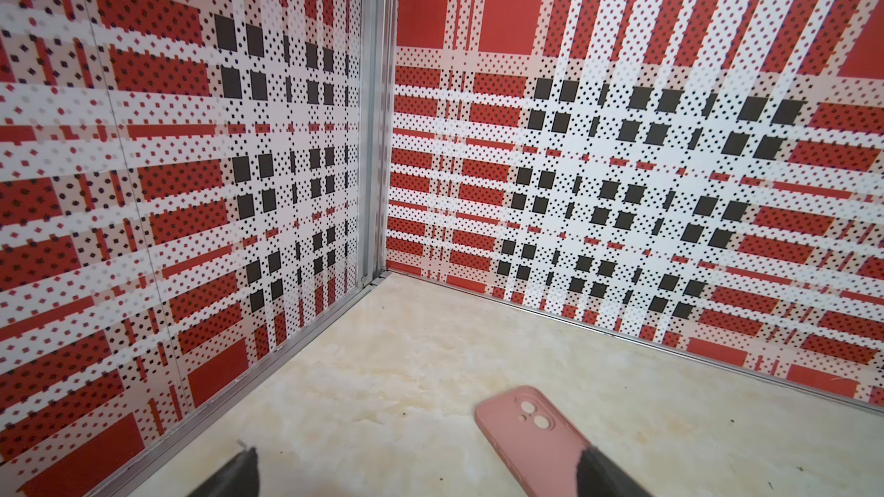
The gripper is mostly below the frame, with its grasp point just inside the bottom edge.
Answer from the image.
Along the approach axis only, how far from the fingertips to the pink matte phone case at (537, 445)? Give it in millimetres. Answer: Approx. 131 millimetres
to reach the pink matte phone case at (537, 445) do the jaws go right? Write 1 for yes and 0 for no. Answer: 1
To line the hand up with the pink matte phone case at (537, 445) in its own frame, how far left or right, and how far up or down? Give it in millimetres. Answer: Right: 103 millimetres, down: 154 millimetres
